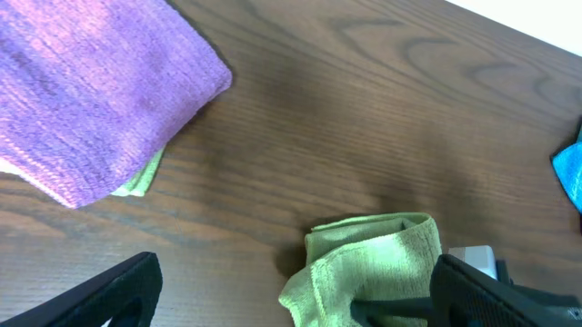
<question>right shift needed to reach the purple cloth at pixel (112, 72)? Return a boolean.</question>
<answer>false</answer>
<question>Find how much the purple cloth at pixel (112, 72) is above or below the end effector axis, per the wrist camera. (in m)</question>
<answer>0.041 up</answer>
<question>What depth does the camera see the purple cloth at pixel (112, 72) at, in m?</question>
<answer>0.194</answer>
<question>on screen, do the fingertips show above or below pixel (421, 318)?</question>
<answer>above</answer>
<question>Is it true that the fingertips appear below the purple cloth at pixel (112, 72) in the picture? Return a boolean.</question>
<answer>true</answer>
